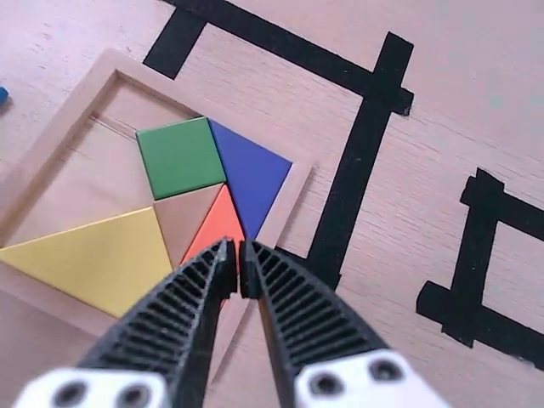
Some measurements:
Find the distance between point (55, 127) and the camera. 0.183 metres
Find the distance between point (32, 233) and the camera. 0.172 metres
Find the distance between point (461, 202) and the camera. 0.220 metres
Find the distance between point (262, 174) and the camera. 0.195 metres
